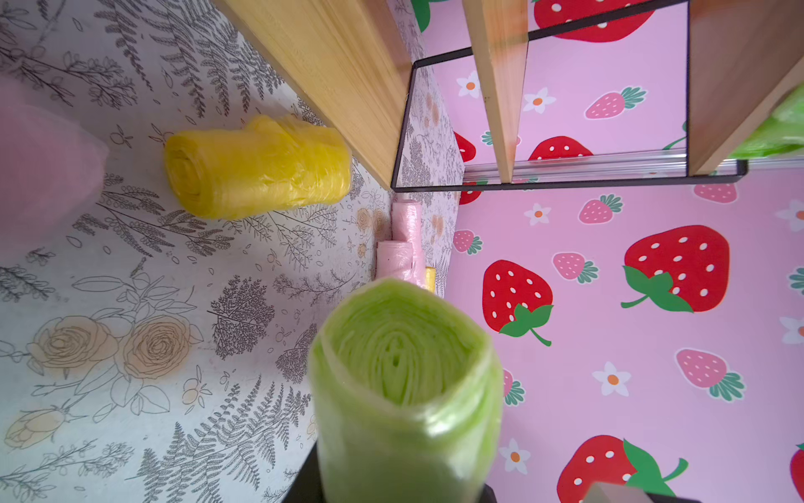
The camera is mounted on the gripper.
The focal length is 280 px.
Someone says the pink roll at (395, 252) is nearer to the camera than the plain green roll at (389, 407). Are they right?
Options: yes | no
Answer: no
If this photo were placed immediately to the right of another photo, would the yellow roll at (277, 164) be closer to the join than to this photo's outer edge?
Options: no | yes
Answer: yes
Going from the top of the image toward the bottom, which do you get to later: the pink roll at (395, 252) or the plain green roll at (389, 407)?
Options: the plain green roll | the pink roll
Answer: the plain green roll
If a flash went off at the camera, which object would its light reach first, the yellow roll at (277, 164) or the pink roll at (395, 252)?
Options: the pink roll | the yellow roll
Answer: the yellow roll
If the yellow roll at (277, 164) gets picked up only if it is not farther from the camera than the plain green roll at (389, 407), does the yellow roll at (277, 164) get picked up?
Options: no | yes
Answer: no
